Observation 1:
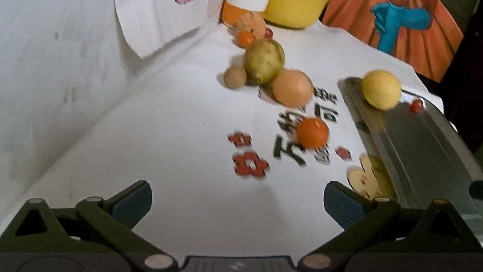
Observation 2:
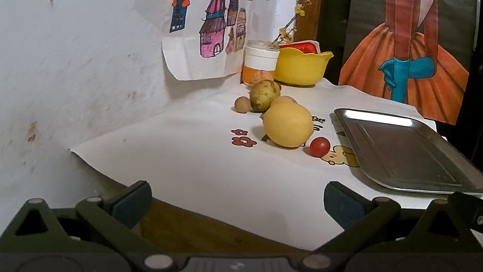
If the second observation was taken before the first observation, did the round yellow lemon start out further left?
yes

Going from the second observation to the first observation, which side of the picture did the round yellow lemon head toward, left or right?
right

